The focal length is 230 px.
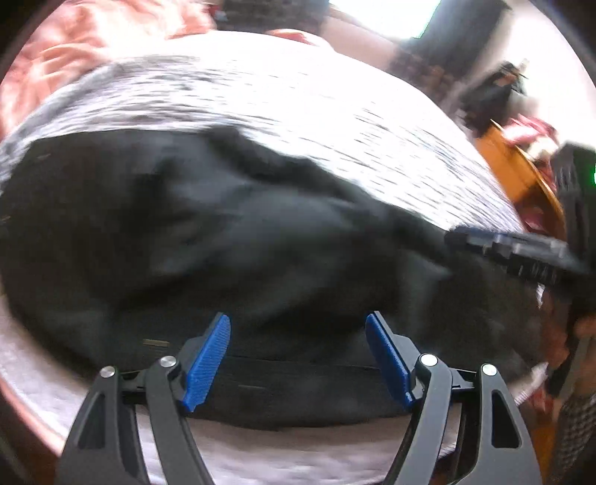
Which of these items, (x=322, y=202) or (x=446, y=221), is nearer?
(x=322, y=202)

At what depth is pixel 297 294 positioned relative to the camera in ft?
0.567

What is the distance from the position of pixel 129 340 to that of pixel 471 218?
55.0 centimetres

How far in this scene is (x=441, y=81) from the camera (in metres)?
2.023

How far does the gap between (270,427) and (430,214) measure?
34.0 centimetres

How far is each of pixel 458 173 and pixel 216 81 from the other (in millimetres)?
603

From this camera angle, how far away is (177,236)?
0.160 meters

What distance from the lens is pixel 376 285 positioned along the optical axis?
0.197 meters

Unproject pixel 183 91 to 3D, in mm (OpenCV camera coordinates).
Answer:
(-207, -295, 300)

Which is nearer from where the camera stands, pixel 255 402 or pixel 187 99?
pixel 255 402

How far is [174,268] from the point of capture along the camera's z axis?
15.2 centimetres

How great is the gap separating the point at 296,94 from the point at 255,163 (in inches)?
12.06

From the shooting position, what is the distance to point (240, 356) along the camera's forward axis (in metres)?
0.149

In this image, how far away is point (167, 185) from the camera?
0.164 meters

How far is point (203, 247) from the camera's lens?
162 mm

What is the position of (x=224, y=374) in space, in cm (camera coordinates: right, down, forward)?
(-5.1, 8.3, 13.9)

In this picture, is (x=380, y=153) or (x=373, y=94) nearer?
(x=380, y=153)

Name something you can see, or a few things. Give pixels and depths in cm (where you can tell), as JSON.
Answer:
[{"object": "bright window", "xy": [395, 18]}, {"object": "black pants", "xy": [209, 238], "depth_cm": 16.5}]
